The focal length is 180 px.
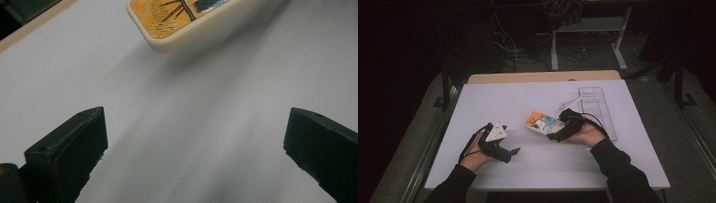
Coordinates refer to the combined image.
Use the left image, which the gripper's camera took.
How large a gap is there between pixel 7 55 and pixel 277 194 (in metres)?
0.395

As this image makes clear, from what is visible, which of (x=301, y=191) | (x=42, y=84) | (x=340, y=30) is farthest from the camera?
(x=42, y=84)

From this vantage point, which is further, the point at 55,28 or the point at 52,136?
the point at 55,28

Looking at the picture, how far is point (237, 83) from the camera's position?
18.3 centimetres

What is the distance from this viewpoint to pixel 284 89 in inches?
6.71

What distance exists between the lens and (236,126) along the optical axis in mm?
160

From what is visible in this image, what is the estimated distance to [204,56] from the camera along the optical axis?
21.0 cm

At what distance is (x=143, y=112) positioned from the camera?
18.4 centimetres

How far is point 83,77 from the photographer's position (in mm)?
226

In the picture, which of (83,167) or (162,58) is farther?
(162,58)

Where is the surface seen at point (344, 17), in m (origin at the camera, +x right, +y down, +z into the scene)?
(0.185, -0.094, 0.204)

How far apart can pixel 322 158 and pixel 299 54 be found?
6.39 inches

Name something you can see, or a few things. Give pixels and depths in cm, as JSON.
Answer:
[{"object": "case", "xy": [177, 25], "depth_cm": 13.2}]

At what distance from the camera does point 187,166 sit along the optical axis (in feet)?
0.490

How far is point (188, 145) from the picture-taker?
158mm

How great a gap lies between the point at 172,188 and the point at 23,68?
270 mm

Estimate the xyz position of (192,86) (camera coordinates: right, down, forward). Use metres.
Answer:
(0.014, -0.015, 0.190)

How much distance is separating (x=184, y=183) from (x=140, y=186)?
3.6 centimetres
